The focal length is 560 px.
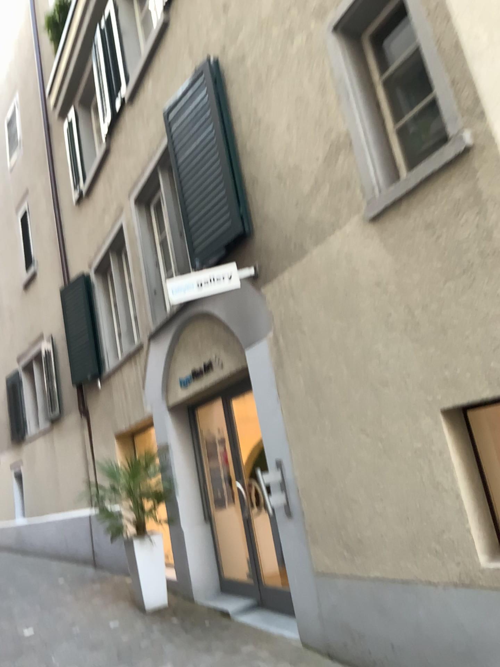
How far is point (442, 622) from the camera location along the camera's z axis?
2828 mm

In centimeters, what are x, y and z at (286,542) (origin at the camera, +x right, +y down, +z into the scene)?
(26, 152, 404)

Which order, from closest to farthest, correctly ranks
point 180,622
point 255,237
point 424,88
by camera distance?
point 424,88
point 255,237
point 180,622

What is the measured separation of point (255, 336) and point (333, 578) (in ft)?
5.80

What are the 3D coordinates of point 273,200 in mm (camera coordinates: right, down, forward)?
(162, -945, 4047)

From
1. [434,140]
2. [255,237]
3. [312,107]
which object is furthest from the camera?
[255,237]

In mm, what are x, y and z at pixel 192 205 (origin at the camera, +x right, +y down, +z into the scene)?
(-497, -1073, 4785)

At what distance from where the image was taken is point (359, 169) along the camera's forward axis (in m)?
3.23

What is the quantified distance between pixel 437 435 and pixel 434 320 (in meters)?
0.58

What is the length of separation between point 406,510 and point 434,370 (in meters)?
0.80

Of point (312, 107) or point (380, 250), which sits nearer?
point (380, 250)

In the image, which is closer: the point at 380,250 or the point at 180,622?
the point at 380,250

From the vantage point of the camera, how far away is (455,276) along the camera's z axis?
2676 mm

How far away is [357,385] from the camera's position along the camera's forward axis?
10.9 ft

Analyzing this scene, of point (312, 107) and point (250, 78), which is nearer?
point (312, 107)

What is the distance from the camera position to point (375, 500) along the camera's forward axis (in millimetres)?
3229

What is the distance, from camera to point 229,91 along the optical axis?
14.8ft

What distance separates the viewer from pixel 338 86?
10.9 feet

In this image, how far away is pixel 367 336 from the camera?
3229 mm

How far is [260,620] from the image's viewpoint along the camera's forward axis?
453cm

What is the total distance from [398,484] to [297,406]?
39.1 inches

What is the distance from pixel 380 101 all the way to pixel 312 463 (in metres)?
2.31

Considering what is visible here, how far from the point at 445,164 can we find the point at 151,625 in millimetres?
4404
